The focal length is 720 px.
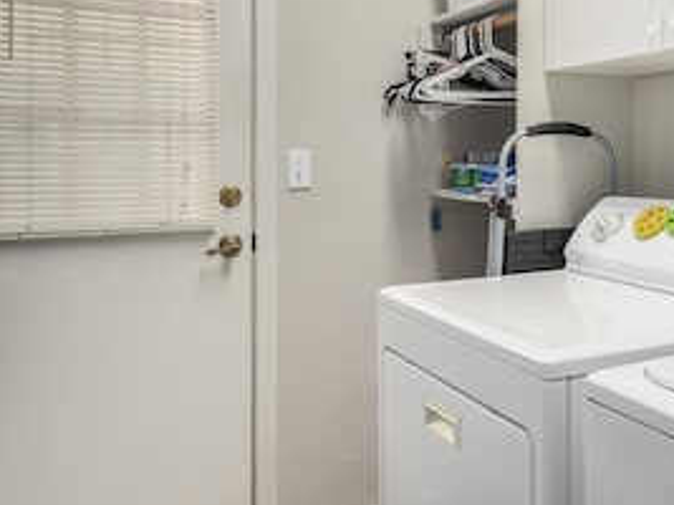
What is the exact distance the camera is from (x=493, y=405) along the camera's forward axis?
1.22 metres

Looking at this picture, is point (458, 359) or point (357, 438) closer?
point (458, 359)

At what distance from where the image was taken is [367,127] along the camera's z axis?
2.43 m

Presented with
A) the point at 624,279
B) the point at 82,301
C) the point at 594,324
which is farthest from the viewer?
the point at 82,301

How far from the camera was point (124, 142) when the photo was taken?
7.34ft

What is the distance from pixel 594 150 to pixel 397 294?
2.68 feet

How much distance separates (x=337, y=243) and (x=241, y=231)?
31 cm

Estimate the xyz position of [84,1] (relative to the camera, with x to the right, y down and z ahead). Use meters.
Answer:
(-0.68, -0.71, 2.16)

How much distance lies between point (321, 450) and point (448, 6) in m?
1.54

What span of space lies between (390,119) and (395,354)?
1.08m

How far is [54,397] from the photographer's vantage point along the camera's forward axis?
7.45 feet

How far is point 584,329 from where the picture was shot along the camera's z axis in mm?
1252

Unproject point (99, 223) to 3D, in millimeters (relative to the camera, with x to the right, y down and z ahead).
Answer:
(-634, -98, 2232)

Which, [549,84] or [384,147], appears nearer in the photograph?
[549,84]

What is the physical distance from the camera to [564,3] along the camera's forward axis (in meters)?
1.78

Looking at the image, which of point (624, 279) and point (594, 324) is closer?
point (594, 324)

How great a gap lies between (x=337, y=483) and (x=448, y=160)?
3.70 ft

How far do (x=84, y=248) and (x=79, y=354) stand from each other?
0.96ft

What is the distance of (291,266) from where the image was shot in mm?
2417

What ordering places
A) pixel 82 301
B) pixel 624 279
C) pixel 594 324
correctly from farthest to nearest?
pixel 82 301
pixel 624 279
pixel 594 324

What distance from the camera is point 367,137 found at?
2435 mm

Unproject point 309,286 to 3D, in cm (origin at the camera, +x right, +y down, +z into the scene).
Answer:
(-7, 10, 245)

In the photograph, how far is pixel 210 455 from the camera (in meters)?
2.43
